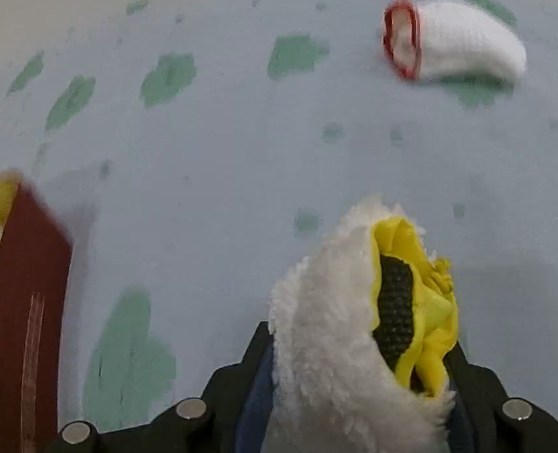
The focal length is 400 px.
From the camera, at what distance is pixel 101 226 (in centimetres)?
20.0

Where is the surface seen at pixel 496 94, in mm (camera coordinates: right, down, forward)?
(129, -81, 208)

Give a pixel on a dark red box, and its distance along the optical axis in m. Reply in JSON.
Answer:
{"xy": [24, 316], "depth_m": 0.145}

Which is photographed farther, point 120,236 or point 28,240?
point 120,236

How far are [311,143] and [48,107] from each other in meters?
0.24

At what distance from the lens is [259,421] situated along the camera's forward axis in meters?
0.09

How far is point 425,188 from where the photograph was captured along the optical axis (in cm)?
17.8

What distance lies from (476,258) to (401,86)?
0.12 m

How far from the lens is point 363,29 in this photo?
0.27m

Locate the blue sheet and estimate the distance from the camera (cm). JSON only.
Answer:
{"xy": [243, 166], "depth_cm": 20.6}

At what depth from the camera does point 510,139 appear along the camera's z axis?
18.6 centimetres

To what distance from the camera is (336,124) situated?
0.21m

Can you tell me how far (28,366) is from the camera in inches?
5.44

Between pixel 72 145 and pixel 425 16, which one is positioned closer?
pixel 425 16

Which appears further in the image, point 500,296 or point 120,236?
point 120,236

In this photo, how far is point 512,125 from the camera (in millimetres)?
191

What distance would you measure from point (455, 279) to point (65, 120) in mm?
285

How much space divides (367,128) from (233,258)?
0.10 meters

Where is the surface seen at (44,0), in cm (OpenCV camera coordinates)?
(-29.9, -26.4, 36.7)
